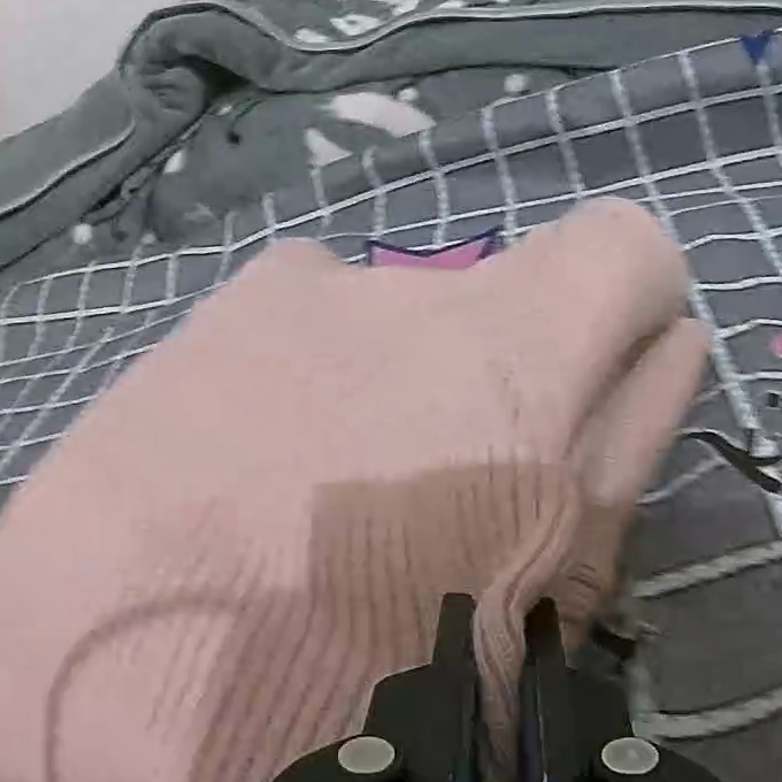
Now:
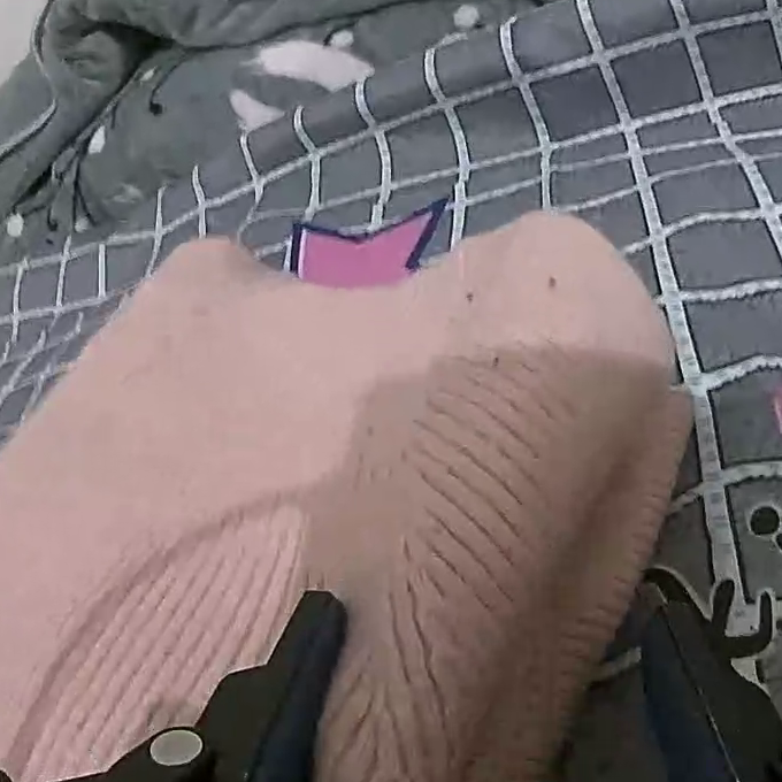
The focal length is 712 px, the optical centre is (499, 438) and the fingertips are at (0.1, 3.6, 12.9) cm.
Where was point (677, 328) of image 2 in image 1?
[698, 304]
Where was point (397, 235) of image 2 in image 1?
[459, 251]
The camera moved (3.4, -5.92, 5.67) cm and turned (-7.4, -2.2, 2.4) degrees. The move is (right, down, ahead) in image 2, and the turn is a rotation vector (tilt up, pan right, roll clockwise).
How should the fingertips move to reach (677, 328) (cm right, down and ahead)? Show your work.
Match in image 1: (698, 304)
Lens distortion: small
Without the rotation = (698, 304) rotated by (7.4, 2.2, -2.4) degrees = (727, 194)
Shift in y = 194 - 328 = -134 px
Pixels from centre = 194 - 438 = -244 px
Depth = (focal length * move down - pixels from centre * move ahead) / shift = (712 * (-5.92) - (-244) * 5.67) / (-134) = (-4215.04 - (-1383.48)) / (-134) = -2831.56 / (-134) = 21.1 cm
Right of the camera: about 5.5 cm
Down from the camera: about -3.4 cm
From the fingertips = (right, down, depth) - fingertips = (5.5, -3.4, 21.1) - (0.1, 3.6, 12.9) = (5.4, -7.0, 8.2) cm
Would the fingertips close on that exact spot? no
